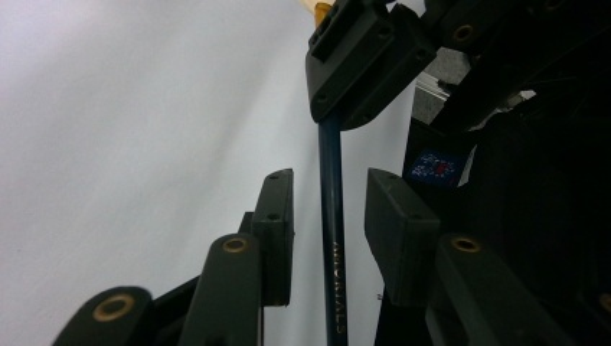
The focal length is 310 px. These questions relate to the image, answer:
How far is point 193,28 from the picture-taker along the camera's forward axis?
0.675 feet

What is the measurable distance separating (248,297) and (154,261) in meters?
0.11

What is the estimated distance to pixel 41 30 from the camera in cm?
16.9

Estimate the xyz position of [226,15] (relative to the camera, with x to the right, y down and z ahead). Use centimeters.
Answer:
(-5.5, -11.2, 22.0)

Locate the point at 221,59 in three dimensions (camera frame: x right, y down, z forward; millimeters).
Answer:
(-55, -74, 203)

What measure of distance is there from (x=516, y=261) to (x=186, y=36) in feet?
0.89

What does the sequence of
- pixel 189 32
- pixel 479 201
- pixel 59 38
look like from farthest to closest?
pixel 479 201 → pixel 189 32 → pixel 59 38

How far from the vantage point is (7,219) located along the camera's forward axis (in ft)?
0.43

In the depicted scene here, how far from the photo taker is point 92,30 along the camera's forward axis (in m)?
0.18

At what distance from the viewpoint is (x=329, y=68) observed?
9.8 centimetres

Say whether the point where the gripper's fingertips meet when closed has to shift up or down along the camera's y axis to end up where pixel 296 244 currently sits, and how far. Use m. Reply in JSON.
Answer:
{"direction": "down", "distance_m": 0.031}

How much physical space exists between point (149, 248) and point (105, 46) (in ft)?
0.40

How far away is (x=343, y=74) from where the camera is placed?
9.6 cm

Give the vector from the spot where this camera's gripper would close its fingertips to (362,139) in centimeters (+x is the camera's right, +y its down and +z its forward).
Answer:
(3.0, -3.1, 10.3)

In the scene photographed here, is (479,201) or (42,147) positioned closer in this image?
(42,147)

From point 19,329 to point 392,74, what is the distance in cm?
16.4

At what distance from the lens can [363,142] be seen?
0.711ft

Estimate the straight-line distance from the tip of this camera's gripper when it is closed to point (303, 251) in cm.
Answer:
6.7

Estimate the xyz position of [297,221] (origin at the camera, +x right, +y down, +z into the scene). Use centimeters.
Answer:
(-0.4, 2.7, 17.6)

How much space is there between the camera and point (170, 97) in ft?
0.59

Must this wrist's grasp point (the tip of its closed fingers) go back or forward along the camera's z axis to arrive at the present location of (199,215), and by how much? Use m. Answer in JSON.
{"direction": "forward", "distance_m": 0.045}

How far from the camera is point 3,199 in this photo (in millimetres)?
133

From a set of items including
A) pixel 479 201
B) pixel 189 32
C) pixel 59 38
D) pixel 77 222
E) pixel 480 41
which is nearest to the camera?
pixel 480 41

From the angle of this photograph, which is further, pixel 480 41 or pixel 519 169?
pixel 519 169

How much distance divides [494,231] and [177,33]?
0.26 metres

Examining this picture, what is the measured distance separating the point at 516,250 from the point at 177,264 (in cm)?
22.5
